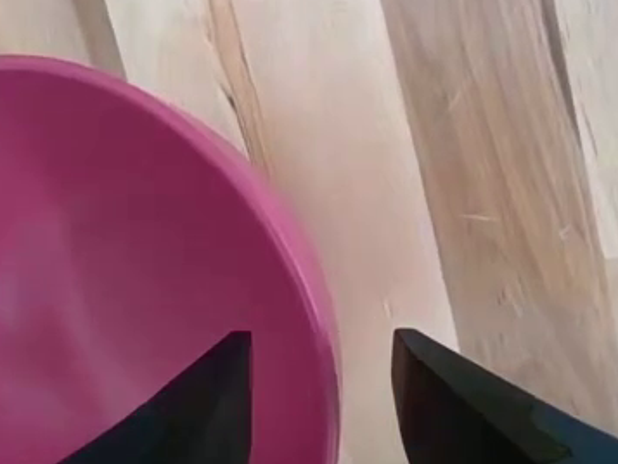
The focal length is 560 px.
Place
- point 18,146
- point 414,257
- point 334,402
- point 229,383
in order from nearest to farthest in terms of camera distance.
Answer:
point 229,383 < point 334,402 < point 18,146 < point 414,257

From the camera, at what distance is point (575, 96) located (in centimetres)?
16.2

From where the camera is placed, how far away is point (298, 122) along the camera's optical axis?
0.18 meters

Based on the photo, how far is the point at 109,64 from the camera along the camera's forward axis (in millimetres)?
200

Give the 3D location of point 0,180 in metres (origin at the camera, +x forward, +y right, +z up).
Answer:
(0.160, -0.090, 0.015)

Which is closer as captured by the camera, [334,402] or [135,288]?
[334,402]

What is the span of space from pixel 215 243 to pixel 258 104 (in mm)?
48

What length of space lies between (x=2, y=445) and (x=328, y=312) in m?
0.13

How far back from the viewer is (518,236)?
0.17m

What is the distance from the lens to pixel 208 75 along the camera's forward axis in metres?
0.19

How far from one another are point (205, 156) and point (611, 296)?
0.13m

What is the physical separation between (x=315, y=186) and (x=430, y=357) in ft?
0.34

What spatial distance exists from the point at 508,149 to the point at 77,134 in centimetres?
12.2

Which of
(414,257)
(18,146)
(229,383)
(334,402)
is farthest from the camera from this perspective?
(414,257)

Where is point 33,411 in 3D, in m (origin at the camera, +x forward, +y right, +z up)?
(0.183, -0.093, -0.061)

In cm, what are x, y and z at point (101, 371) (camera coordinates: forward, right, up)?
(19.3, -7.3, -4.9)

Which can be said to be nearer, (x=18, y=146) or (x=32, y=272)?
(x=18, y=146)

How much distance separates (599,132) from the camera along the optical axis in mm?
162

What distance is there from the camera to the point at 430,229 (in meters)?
0.18

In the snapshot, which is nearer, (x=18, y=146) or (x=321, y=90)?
(x=18, y=146)

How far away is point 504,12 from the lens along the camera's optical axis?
0.538 feet

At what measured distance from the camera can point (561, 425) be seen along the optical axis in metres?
0.07

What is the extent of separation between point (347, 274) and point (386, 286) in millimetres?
14
